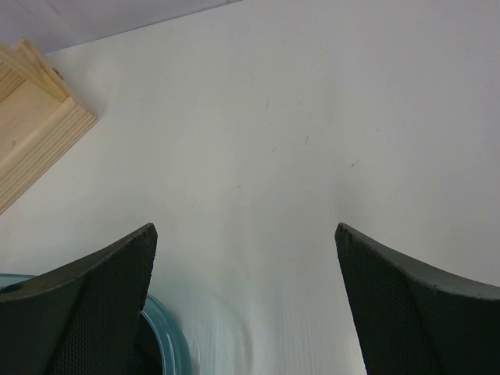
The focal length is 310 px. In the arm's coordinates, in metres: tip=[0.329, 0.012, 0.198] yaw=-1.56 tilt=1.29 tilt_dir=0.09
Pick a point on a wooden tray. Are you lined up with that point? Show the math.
Wooden tray: at (59, 120)
Going straight down, the gripper lands at: (297, 277)
Offset right in the picture ≈ -0.325 m
Offset up in the picture ≈ 0.231 m
Picture right, in the arm's axes = (cos(yaw), sin(yaw)) = (cos(-1.56), sin(-1.56)) = (0.011, -1.000)
Picture up, in the arm's axes = (-sin(yaw), cos(yaw)) = (1.000, 0.011)
Move = offset right × picture right + offset up × picture up = -0.325 × (0.011, -1.000) + 0.231 × (1.000, 0.011) = (0.227, 0.328) m
Goal = tip + move = (0.329, 0.012) + (0.227, 0.328) = (0.556, 0.340) m
Distance to move = √(0.227² + 0.328²) = 0.399 m
Lined up (within 0.02 m)? 0.399 ≥ 0.02, so no
